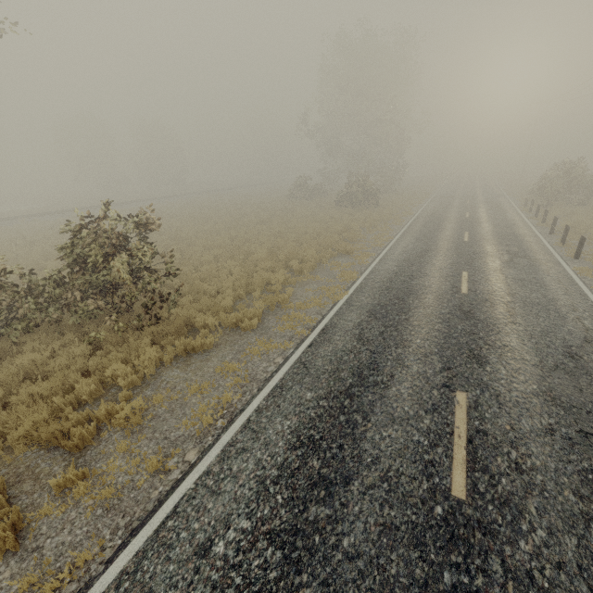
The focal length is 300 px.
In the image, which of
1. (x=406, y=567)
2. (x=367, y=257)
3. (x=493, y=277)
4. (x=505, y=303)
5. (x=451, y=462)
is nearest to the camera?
(x=406, y=567)

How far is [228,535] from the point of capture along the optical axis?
382 centimetres

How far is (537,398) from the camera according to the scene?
5.59 m

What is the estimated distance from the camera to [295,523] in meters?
3.88

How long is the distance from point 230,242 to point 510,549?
59.2 ft

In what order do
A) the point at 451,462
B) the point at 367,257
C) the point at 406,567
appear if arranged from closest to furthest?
the point at 406,567
the point at 451,462
the point at 367,257

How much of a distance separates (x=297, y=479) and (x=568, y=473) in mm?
3912

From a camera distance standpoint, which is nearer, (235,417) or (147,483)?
(147,483)

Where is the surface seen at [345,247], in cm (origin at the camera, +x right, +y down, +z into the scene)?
(254, -254, 1547)

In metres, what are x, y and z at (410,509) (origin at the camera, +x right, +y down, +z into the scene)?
(1.51, 2.83, 3.94)

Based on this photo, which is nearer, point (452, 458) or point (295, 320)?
point (452, 458)

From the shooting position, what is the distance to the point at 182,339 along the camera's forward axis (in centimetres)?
790

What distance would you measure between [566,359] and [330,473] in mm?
6111

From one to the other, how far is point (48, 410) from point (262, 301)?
6322 millimetres

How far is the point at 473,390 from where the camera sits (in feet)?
19.2

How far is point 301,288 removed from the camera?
11.7 meters

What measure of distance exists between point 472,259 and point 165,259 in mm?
12399

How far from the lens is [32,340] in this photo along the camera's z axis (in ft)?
28.0

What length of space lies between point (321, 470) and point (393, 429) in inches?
57.3

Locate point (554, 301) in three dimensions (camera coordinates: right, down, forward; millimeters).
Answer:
(8030, 159, 9227)

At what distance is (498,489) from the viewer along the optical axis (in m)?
4.11

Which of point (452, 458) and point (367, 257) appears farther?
point (367, 257)

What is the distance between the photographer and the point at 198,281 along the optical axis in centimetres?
1222
